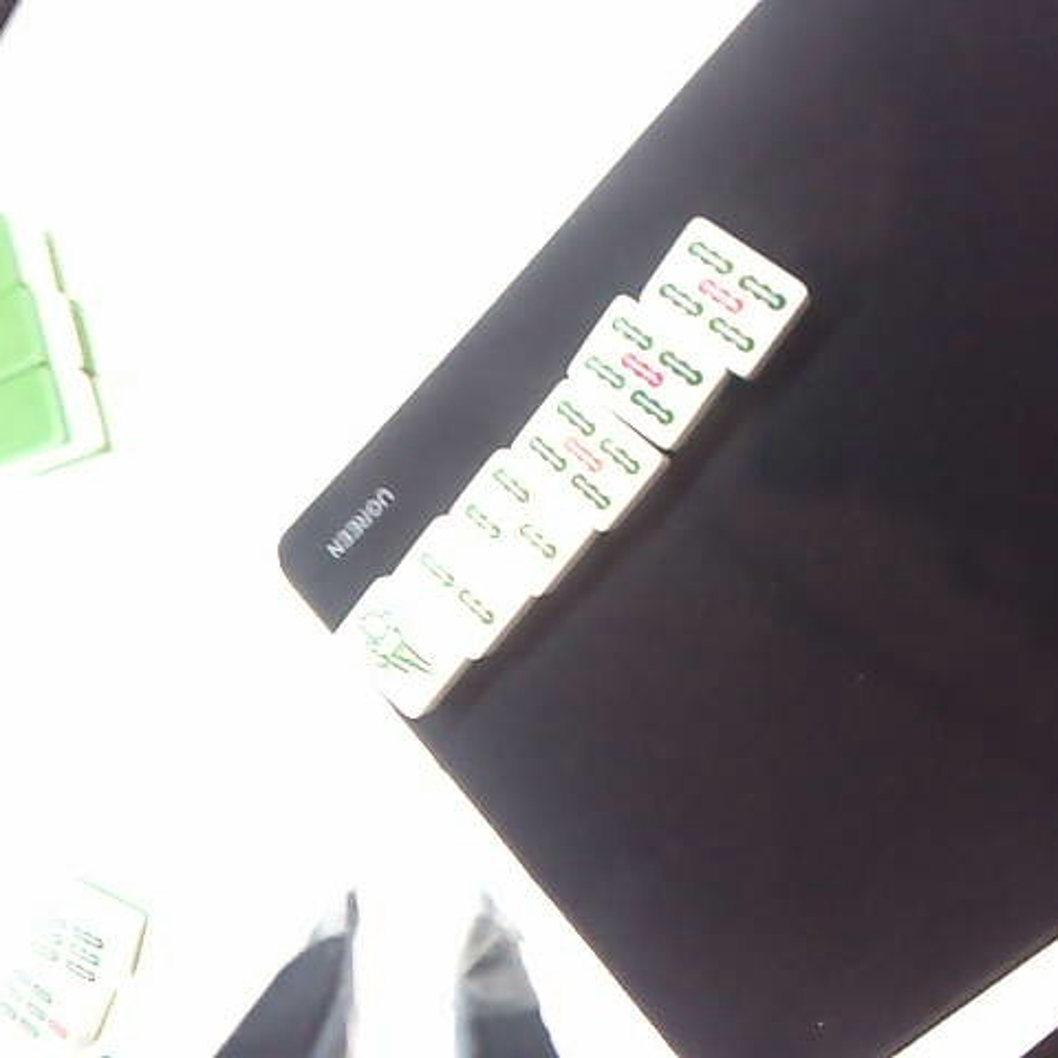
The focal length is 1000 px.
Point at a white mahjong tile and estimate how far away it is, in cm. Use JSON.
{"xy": [717, 292], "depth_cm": 32.1}
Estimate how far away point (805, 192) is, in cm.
33.1
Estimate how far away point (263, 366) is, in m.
0.411
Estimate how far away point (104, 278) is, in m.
0.438
